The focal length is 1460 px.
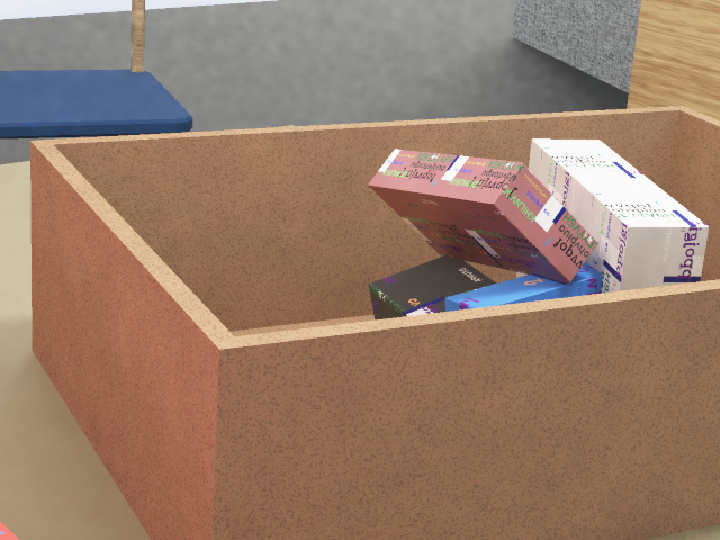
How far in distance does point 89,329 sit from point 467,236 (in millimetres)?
278

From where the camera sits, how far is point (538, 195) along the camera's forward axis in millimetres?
977

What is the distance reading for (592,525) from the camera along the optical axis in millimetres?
912

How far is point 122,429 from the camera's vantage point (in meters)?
0.932

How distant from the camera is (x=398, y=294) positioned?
3.581ft

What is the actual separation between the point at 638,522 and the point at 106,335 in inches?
14.20

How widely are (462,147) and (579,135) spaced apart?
11.8 cm

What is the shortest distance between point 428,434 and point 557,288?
20.9cm

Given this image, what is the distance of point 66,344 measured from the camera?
3.420 feet

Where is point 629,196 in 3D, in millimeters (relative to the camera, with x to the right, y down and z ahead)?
(191, -52, 1037)

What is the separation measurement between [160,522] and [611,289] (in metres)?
0.347

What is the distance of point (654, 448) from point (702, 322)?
8.6 cm

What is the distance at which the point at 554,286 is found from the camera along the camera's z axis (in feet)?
3.279

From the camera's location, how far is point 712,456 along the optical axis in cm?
93.8

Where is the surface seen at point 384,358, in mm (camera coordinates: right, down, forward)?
(13, 48, 799)

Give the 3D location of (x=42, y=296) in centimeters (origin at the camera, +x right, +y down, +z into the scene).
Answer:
(-23.8, 2.0, 109.8)

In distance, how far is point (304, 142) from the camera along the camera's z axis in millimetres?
1170

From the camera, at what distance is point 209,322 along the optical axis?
2.576 ft
